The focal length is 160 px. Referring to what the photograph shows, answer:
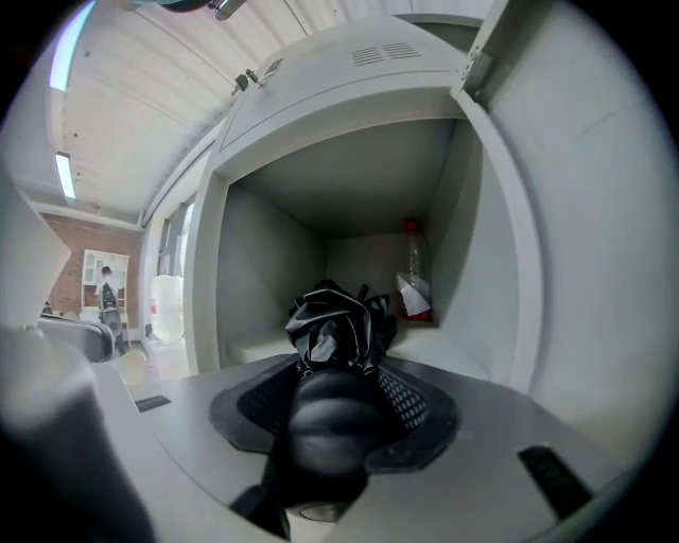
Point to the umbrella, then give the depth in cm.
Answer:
(336, 321), 9.5 cm

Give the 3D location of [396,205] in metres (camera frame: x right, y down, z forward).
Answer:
(0.105, -0.124, 0.262)

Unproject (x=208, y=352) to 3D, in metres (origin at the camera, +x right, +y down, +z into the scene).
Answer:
(-0.135, 0.082, 0.132)

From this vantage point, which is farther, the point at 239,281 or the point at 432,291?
the point at 432,291

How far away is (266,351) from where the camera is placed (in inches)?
6.36

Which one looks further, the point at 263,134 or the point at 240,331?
the point at 240,331

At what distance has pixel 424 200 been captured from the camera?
9.53 inches

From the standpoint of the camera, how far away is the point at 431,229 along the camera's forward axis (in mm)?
272

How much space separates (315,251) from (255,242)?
0.178 meters

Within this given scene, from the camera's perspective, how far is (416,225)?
32.3 centimetres

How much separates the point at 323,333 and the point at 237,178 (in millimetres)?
192

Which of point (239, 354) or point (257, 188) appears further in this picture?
point (257, 188)

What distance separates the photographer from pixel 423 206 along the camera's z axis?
0.853 feet

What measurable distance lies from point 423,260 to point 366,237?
0.155 metres

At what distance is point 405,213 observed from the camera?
0.960 feet

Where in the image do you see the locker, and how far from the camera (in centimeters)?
[263, 265], 22.3 centimeters

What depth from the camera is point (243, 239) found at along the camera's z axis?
18.8cm

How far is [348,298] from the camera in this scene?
3.96 inches

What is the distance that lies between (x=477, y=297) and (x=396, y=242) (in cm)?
28.0
